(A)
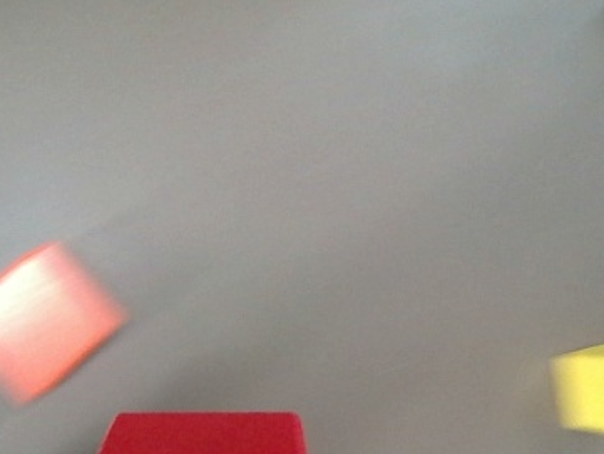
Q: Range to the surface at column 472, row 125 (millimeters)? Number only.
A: 450
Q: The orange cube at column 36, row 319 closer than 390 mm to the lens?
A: yes
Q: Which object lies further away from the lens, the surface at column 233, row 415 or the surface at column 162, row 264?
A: surface at column 162, row 264
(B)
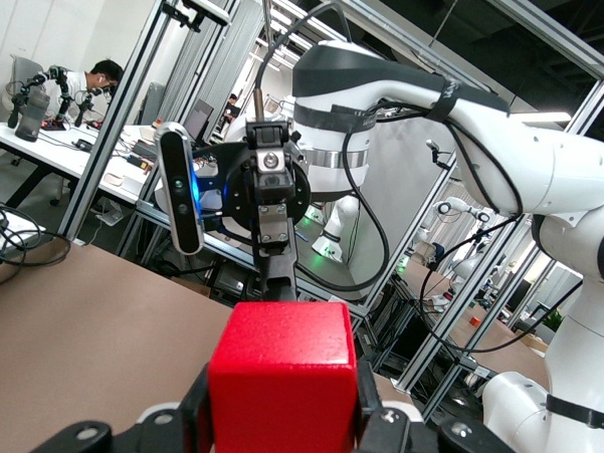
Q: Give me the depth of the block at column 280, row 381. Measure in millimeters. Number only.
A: 122
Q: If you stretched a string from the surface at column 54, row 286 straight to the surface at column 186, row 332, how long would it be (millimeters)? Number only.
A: 303
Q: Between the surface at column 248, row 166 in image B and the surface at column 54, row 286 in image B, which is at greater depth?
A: surface at column 54, row 286 in image B
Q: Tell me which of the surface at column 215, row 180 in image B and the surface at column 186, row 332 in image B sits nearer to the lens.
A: surface at column 215, row 180 in image B
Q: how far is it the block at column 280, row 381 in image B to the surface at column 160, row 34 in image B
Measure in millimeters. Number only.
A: 1025
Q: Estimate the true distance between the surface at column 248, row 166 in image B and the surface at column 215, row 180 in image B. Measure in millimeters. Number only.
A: 33
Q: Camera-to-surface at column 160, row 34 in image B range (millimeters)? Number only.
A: 946
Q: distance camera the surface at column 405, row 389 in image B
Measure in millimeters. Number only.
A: 1323
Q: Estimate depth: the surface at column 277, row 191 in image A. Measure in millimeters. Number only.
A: 386
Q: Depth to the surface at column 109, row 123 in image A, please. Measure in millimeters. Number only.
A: 351
